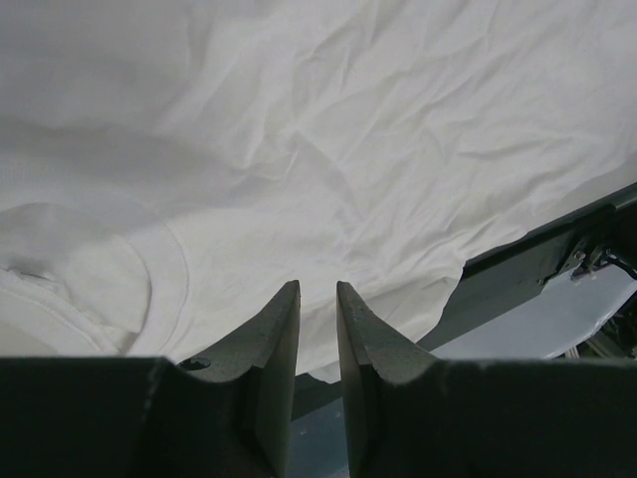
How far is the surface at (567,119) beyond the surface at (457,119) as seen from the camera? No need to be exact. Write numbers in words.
Five centimetres.
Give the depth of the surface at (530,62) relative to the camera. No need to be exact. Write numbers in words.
Twenty-two centimetres.
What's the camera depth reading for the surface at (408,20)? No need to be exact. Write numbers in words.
Seventeen centimetres.
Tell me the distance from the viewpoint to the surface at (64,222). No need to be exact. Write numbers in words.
Sixteen centimetres.
